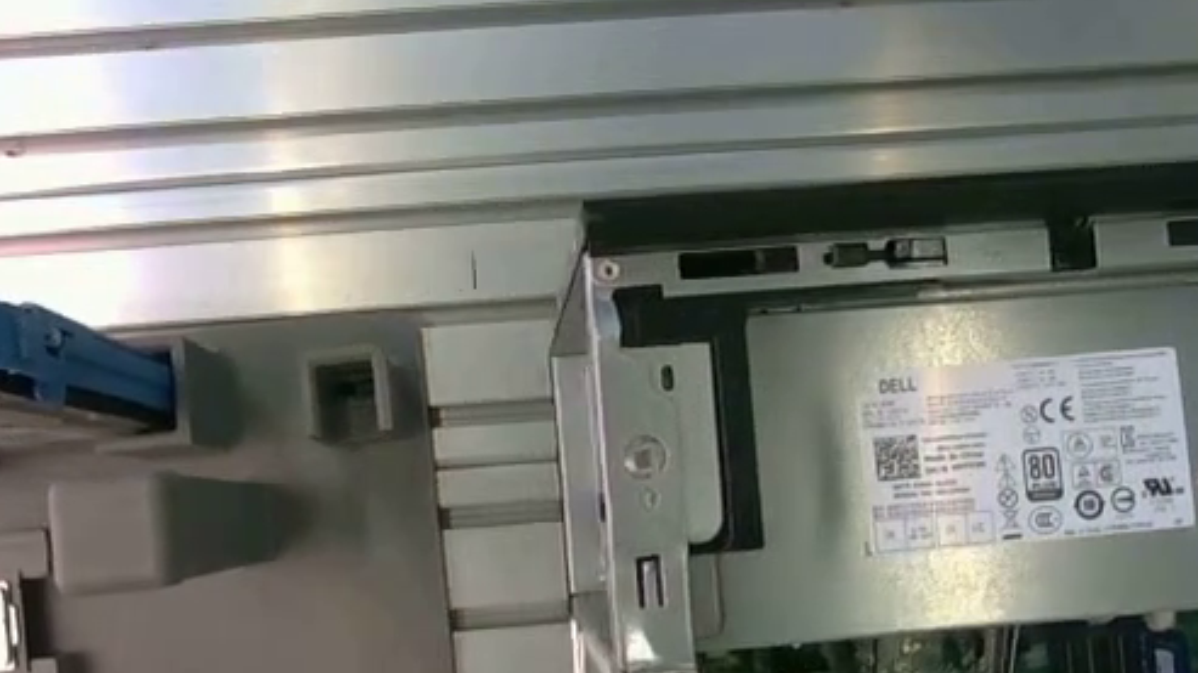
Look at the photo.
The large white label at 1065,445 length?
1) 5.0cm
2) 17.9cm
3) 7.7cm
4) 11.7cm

3

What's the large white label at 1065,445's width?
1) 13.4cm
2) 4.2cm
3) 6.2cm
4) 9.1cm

2

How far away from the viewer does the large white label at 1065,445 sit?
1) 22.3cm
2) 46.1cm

1

